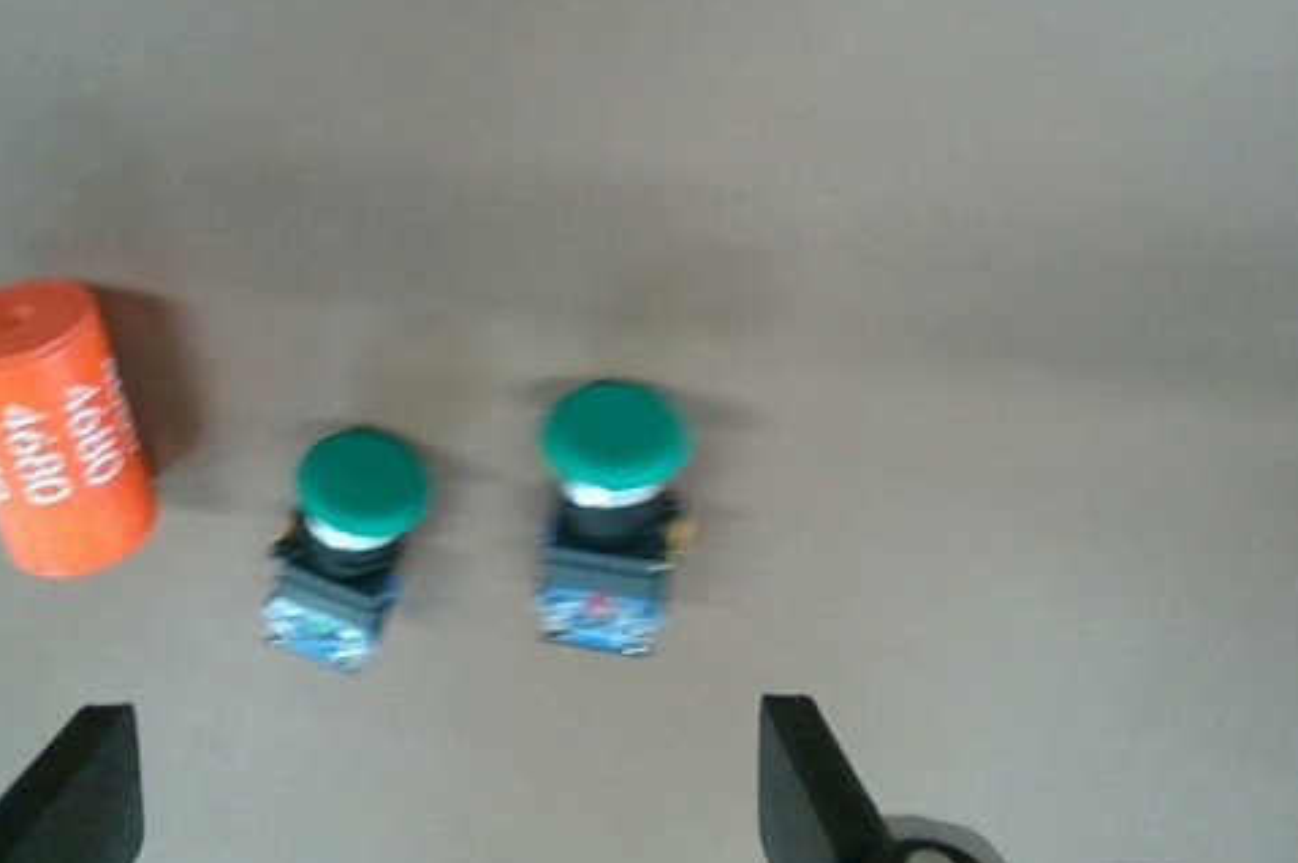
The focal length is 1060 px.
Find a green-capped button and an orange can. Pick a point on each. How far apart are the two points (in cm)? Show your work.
Green-capped button: at (359, 478), depth ≈ 30.6 cm
Orange can: at (20, 356), depth ≈ 28.4 cm
Gap across the image ≈ 9.6 cm
Depth gap = 30.6 - 28.4 = 2.2 cm
Straight-line distance = √(gap across the image² + depth gap²) = √(9.6² + 2.2²) = 9.8 cm
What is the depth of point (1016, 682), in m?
0.318
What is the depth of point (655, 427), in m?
0.279
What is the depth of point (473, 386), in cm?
30.4
